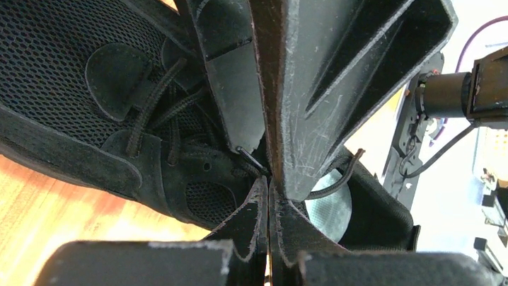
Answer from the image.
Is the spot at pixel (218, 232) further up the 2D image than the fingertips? no
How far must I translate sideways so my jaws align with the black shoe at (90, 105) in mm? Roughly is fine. left: 64
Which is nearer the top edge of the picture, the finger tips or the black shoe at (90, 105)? the black shoe at (90, 105)
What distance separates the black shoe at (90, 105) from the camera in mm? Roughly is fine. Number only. 109
